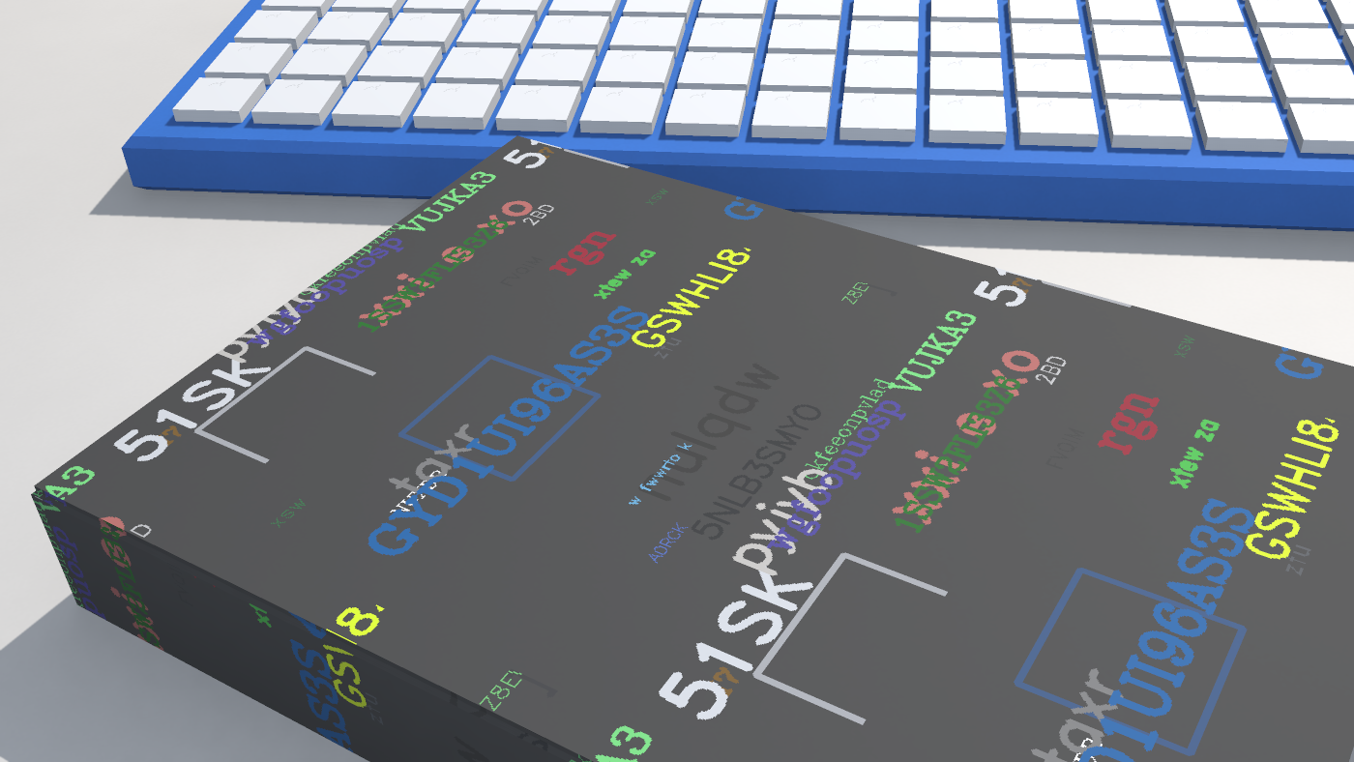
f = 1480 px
Say whether the point at (519, 181) is located less than 700 millimeters from the camera that shot this. (Y/N)
Answer: Y
How far off is the point at (1244, 475) from whoever took this picture? Tell me briefly.
Answer: It's roughly 214 millimeters from the lens.
Guess how far the point at (520, 678) is from the lens. Tell me briefly.
Answer: It's about 190 millimeters away.
How far apart, point to point, are the point at (207, 351) and the point at (333, 426)? Tell me briefly.
Answer: It comes to 73 millimeters.
does the point at (333, 426) exceed 300 millimeters in distance from the camera
(Y/N)
Answer: N
Please tell me the depth of the point at (207, 351) as seen from the camera. Tell me briefly.
Answer: Around 293 millimeters.
What depth would a depth sensor at the camera report for the point at (407, 243)? Tell me briefly.
Answer: I'd estimate 274 millimeters.
